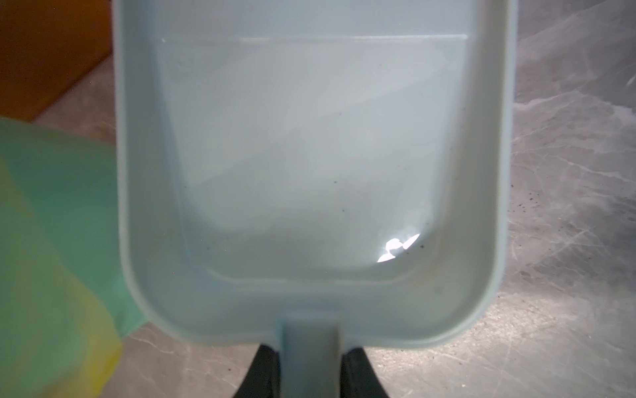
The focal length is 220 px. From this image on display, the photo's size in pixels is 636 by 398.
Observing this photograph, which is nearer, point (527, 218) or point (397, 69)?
point (397, 69)

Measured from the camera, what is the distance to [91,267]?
153 millimetres

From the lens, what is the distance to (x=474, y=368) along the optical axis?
0.206 meters

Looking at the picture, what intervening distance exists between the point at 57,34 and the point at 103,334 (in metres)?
0.385

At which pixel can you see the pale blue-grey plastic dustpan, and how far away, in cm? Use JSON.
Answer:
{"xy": [310, 155], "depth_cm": 10.7}

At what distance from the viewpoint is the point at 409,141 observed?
10.2cm

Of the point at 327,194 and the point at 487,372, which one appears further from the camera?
the point at 487,372

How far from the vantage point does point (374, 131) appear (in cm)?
10.3

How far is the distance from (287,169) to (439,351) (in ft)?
0.755

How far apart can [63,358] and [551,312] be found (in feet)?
1.166

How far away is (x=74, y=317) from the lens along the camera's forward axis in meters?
0.138

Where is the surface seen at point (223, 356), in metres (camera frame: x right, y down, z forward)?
(-0.109, 0.189, 0.279)

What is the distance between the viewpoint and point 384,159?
0.342 feet

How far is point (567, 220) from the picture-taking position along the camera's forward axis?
0.615 feet

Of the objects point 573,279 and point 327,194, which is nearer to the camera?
point 327,194

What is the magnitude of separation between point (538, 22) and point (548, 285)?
0.696ft

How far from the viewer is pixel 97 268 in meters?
0.159

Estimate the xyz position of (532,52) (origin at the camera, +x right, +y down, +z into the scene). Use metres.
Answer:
(0.195, -0.116, 0.194)
